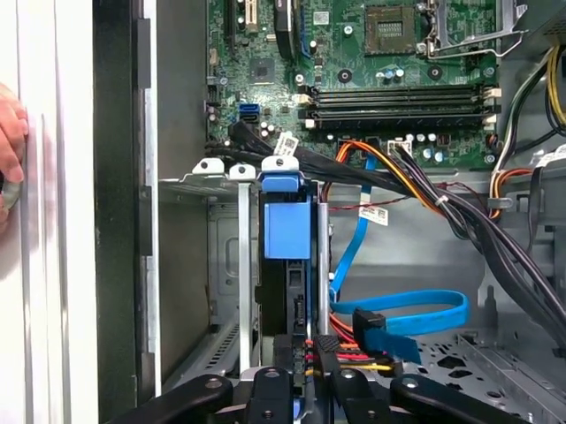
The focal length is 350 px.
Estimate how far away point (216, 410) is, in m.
0.100
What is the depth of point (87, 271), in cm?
34.4
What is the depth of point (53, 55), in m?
0.346
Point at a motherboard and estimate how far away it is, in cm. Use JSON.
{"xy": [332, 72], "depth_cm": 30.2}
